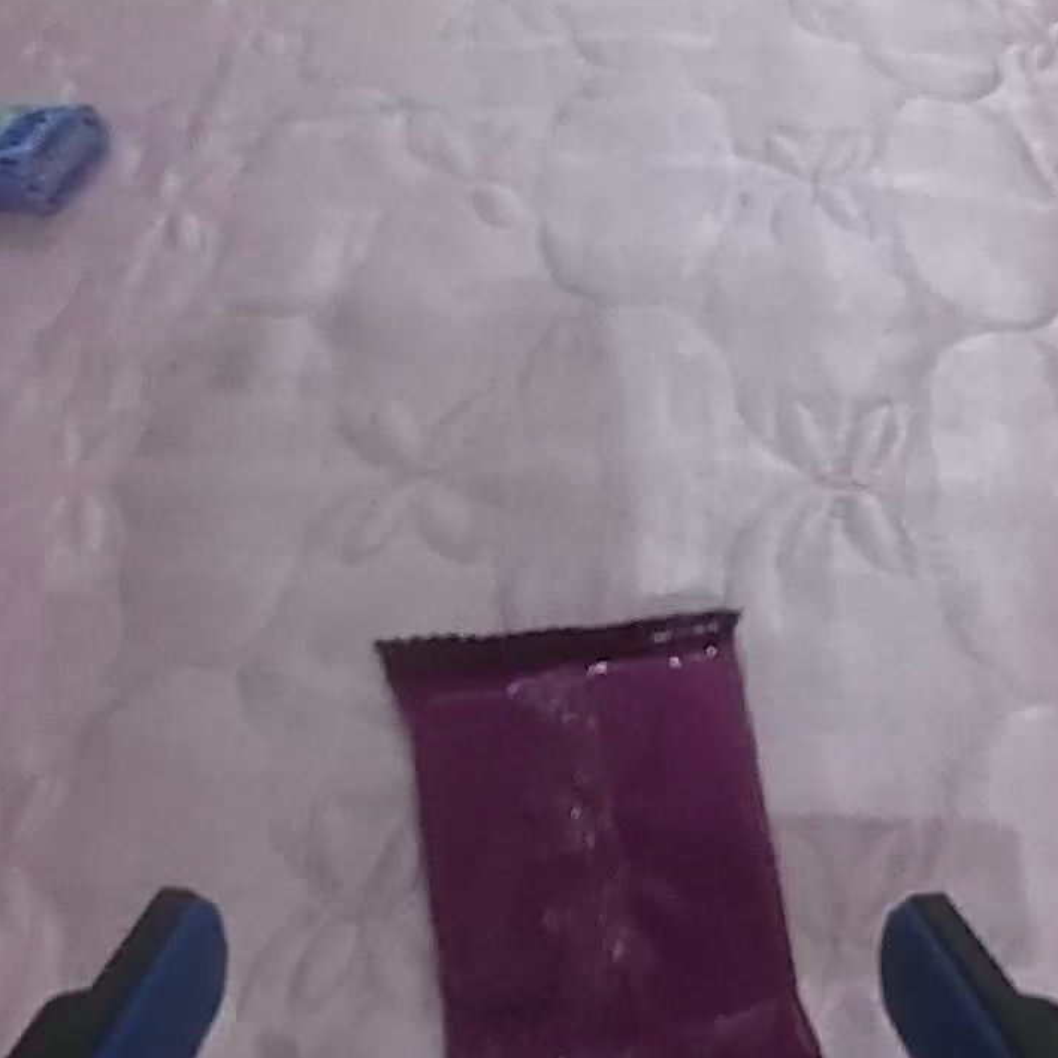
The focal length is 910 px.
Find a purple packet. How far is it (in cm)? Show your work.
Pixel: (617, 975)
Edges: (430, 902), (772, 850)
Apparent size = √((772 - 430)² + (902 - 850)²) = 346 px
Physical size ≈ 5.1 cm
Depth = focal length × physical size / apparent size = 910 × 5.1 / 346 = 13.4 cm
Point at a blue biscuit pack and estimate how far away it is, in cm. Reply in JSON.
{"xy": [11, 157], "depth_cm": 17.4}
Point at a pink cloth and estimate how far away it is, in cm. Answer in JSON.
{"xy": [966, 266], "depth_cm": 16.2}
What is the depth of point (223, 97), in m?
0.197
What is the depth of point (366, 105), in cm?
19.0
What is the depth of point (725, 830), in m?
0.128
